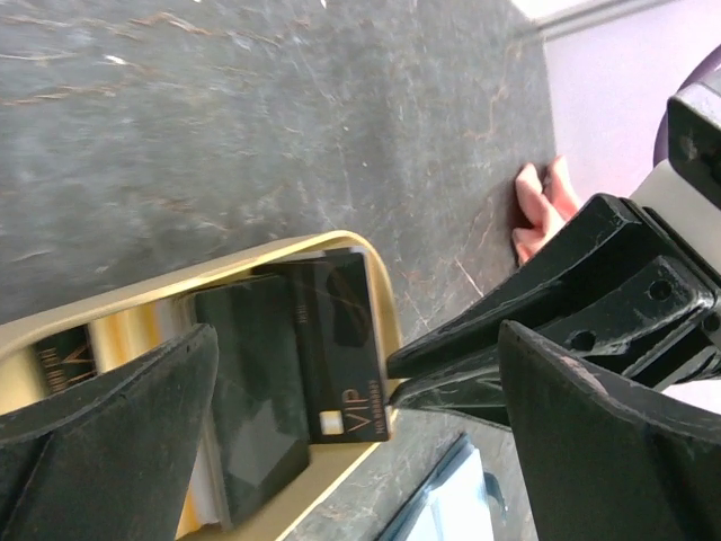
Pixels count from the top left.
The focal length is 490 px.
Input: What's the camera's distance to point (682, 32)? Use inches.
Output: I'd estimate 25.5 inches.
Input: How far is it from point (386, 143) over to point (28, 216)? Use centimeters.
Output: Around 23.0 centimeters.
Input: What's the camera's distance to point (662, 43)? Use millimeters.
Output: I'd say 661 millimeters.
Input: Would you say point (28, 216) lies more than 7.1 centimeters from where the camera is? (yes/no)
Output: Yes
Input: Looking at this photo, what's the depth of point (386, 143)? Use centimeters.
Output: 33.5 centimeters.
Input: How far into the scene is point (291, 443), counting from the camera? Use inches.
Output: It's 8.1 inches away.
